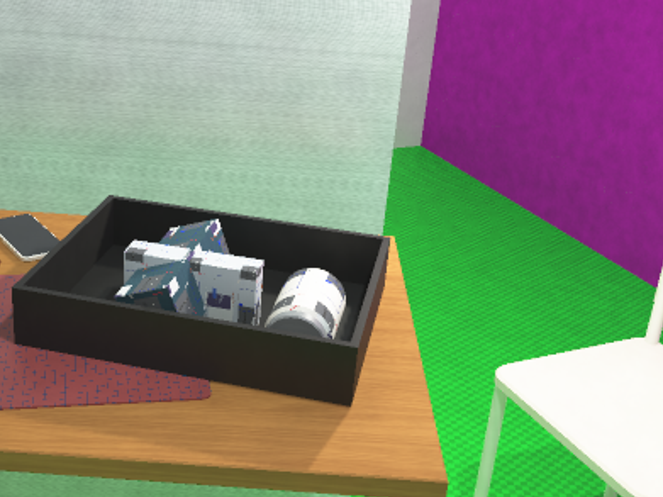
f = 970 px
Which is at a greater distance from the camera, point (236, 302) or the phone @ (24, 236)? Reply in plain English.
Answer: The phone @ (24, 236) is the more distant one.
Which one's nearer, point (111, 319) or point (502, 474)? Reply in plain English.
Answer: Closer: point (111, 319)
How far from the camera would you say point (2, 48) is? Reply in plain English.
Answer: Estimated at 5.2 feet.
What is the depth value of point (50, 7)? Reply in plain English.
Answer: Point (50, 7) sits about 5.1 feet away.
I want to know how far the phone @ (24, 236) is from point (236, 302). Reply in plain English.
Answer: Looks like 1.3 feet.
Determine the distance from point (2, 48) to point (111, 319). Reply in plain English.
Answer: That's roughly 2.3 feet.
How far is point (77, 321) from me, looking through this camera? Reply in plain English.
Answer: About 3.5 feet.
